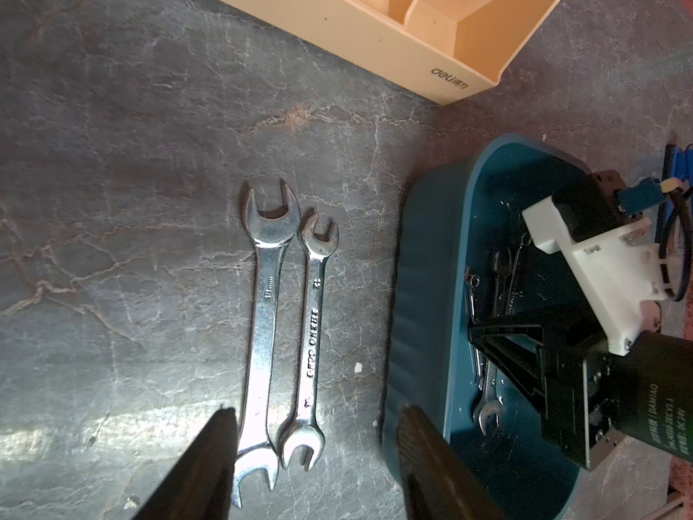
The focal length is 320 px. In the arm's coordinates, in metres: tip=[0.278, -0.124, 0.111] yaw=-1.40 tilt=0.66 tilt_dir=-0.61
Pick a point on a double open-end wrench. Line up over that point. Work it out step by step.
Double open-end wrench: pixel (271, 233)
Going straight down, the gripper lands at: (233, 331)
Error right in the picture ≈ 0.023 m
Error up in the picture ≈ 0.053 m
Picture right, in the arm's axes = (cos(yaw), sin(yaw)) = (cos(-1.40), sin(-1.40)) = (0.170, -0.985)
Picture up, in the arm's axes = (-sin(yaw), cos(yaw)) = (0.985, 0.170)
Move = error right × picture right + error up × picture up = 0.023 × (0.170, -0.985) + 0.053 × (0.985, 0.170) = (0.056, -0.014) m
New position = tip + move = (0.278, -0.124) + (0.056, -0.014) = (0.334, -0.138) m
Distance to move = √(0.056² + (-0.014)²) = 0.058 m
Lined up to begin with (within 0.02 m)? 0.058 ≥ 0.02, so no
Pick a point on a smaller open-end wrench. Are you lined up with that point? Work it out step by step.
Smaller open-end wrench: pixel (303, 432)
Going straight down, the gripper lands at: (233, 331)
Error right in the picture ≈ 0.044 m
Error up in the picture ≈ -0.065 m
Picture right, in the arm's axes = (cos(yaw), sin(yaw)) = (cos(-1.40), sin(-1.40)) = (0.170, -0.985)
Picture up, in the arm's axes = (-sin(yaw), cos(yaw)) = (0.985, 0.170)
Move = error right × picture right + error up × picture up = 0.044 × (0.170, -0.985) + (-0.065) × (0.985, 0.170) = (-0.057, -0.054) m
New position = tip + move = (0.278, -0.124) + (-0.057, -0.054) = (0.221, -0.178) m
Distance to move = √((-0.057)² + (-0.054)²) = 0.079 m
Lined up (within 0.02 m)? 0.079 ≥ 0.02, so no
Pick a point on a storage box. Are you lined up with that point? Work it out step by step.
Storage box: pixel (431, 19)
Going straight down, the gripper lands at: (233, 331)
Error right in the picture ≈ 0.144 m
Error up in the picture ≈ 0.199 m
Picture right, in the arm's axes = (cos(yaw), sin(yaw)) = (cos(-1.40), sin(-1.40)) = (0.170, -0.985)
Picture up, in the arm's axes = (-sin(yaw), cos(yaw)) = (0.985, 0.170)
Move = error right × picture right + error up × picture up = 0.144 × (0.170, -0.985) + 0.199 × (0.985, 0.170) = (0.220, -0.108) m
New position = tip + move = (0.278, -0.124) + (0.220, -0.108) = (0.498, -0.232) m
Distance to move = √(0.220² + (-0.108)²) = 0.245 m
Lined up (within 0.02 m)? 0.245 ≥ 0.02, so no
